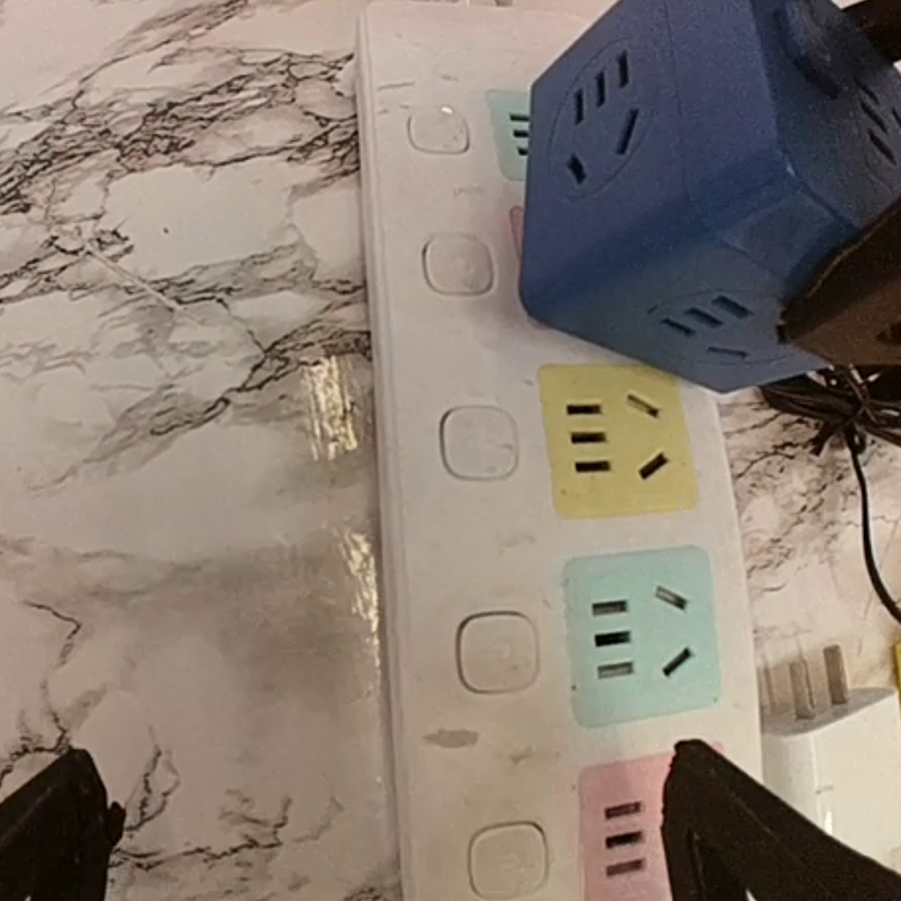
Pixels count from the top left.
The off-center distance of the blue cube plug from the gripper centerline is 4.2cm to the right.
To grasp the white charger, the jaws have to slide right.
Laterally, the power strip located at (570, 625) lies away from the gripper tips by 3.6cm to the right.
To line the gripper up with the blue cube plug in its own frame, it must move 9.4cm up.
